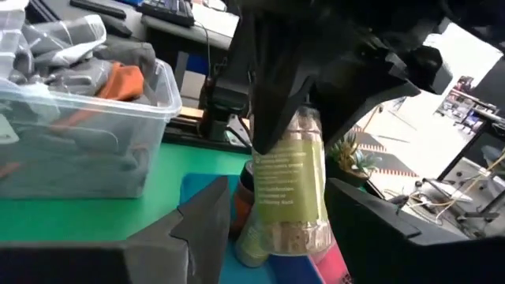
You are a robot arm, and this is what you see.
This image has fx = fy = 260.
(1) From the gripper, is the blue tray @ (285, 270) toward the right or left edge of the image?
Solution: Right.
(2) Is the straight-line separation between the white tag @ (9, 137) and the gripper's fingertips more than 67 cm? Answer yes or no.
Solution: No.
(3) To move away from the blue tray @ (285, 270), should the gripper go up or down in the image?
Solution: Up.
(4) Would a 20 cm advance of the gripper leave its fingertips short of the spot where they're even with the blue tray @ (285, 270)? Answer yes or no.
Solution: No.
